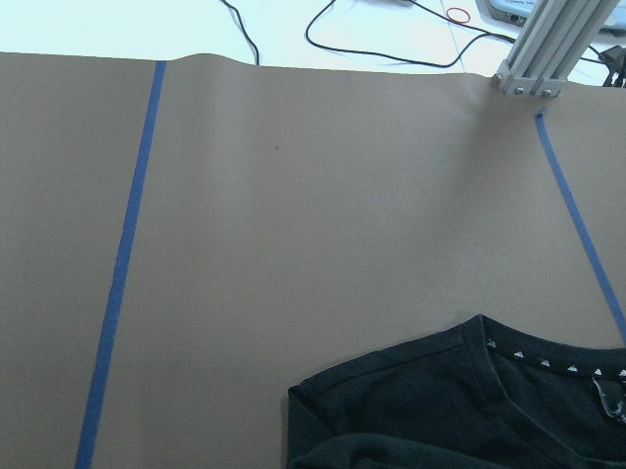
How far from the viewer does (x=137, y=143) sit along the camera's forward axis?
0.421 metres

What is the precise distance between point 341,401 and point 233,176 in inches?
8.38

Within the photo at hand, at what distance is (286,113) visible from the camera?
0.461m

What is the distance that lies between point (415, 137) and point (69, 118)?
0.331 meters

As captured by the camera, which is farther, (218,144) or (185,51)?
(185,51)

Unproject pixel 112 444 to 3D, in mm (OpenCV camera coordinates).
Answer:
(-127, 133, 289)

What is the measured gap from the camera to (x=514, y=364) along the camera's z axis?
34.1 cm

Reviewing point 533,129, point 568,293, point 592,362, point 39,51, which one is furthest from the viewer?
point 39,51

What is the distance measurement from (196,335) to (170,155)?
173mm

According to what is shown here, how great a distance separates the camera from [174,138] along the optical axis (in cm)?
42.9

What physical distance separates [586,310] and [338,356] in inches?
8.33

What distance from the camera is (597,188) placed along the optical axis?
1.477 ft

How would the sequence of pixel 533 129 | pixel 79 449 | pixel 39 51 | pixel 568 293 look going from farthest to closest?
pixel 39 51
pixel 533 129
pixel 568 293
pixel 79 449

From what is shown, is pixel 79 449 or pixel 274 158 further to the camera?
pixel 274 158

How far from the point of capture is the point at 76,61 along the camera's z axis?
47.0 cm

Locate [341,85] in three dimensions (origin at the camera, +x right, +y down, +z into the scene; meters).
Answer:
(0.030, -0.158, 0.490)

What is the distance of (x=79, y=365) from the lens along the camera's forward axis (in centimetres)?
31.3

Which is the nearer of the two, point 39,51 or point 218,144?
point 218,144

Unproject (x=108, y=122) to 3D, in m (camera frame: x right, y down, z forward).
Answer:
(-0.191, -0.105, 0.431)

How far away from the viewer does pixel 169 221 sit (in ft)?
1.249

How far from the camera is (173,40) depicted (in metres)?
0.663

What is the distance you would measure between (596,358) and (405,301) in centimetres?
15.0

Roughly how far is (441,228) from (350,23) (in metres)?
0.465
